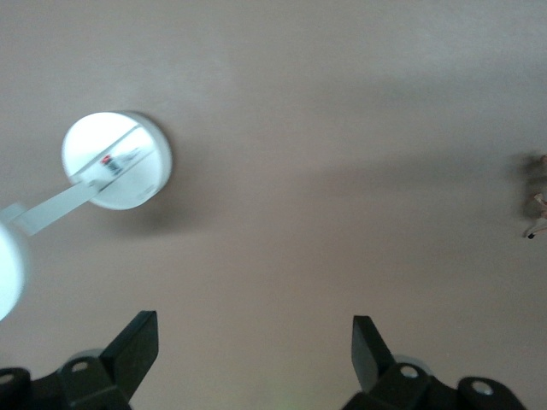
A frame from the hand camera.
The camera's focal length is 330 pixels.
- Gripper-to-white disc at (116, 153) alignment offset, please.
A) left 181 millimetres and up 108 millimetres
B) right 181 millimetres and down 108 millimetres
C) left 181 millimetres and down 108 millimetres
D) right 181 millimetres and up 108 millimetres
- A
- What's the forward offset of the white disc at (116, 153) from the fingertips along the tool axis?
A) 159 millimetres
B) 241 millimetres
- B
